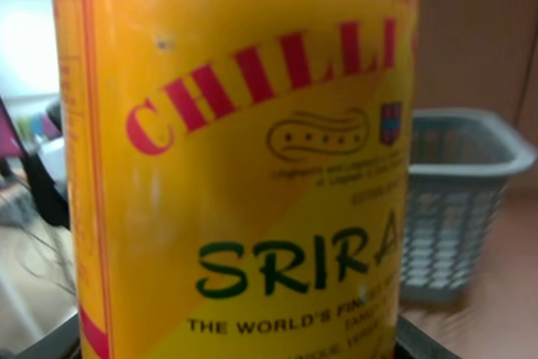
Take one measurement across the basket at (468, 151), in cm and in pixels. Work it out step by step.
Physical size ≈ 33.6 cm
Edges: (461, 290), (477, 109)
Size in pixels = √((477 − 461)² + (290 − 109)²) = 182 px
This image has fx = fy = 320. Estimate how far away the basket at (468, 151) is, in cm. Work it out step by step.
Distance from the camera = focal length × physical size / size in pixels = 320 × 33.6 / 182 = 59.1 cm
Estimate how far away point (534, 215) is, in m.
0.76
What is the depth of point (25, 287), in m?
2.01
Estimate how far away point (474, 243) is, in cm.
50.5
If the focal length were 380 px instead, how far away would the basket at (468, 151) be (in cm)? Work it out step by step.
Distance from the camera = focal length × physical size / size in pixels = 380 × 33.6 / 182 = 70.2 cm
